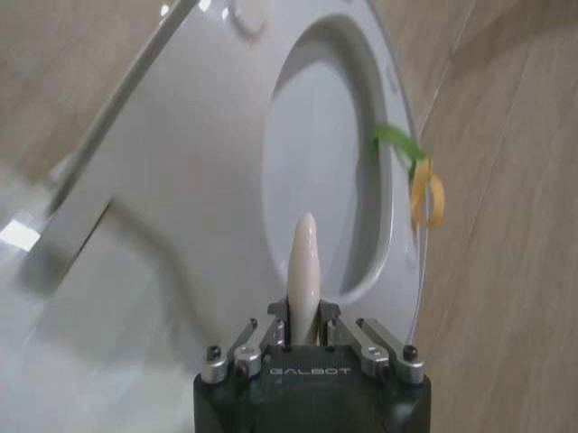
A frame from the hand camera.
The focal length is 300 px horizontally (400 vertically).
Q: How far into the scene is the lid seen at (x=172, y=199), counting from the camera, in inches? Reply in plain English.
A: The z-distance from the camera to the lid seen at (x=172, y=199) is 9.5 in.
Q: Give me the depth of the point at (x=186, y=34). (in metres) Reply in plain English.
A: In this image, the depth of the point at (x=186, y=34) is roughly 0.229 m.
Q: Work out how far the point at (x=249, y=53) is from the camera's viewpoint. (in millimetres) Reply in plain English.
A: The estimated depth of the point at (x=249, y=53) from the camera is 261 mm.
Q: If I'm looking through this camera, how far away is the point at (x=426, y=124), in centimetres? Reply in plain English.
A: The point at (x=426, y=124) is at a depth of 100.0 cm.
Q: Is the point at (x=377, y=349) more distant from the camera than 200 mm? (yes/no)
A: No.
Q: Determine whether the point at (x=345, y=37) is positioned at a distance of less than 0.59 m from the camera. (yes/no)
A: Yes.
